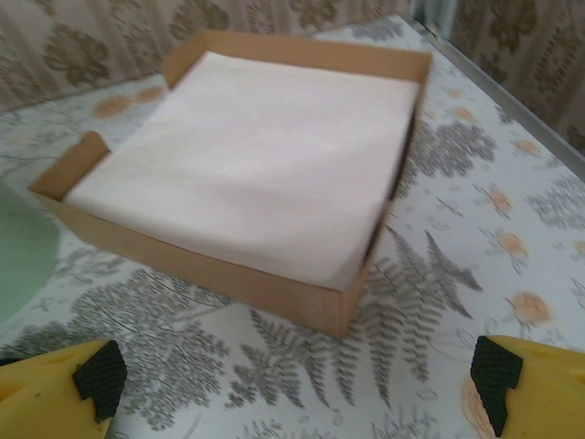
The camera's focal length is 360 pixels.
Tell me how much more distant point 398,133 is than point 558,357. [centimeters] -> Approx. 16.0 cm.
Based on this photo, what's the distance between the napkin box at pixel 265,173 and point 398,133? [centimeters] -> Approx. 9.2 cm.
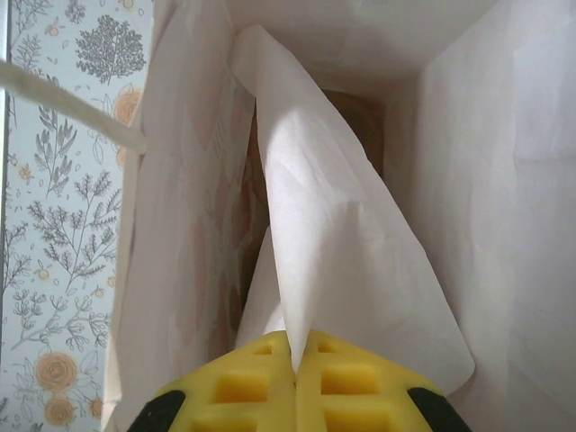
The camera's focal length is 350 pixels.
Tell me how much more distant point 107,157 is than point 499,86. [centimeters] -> Approx. 18.9 cm.
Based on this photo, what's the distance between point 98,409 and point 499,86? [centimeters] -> Approx. 42.0 cm.
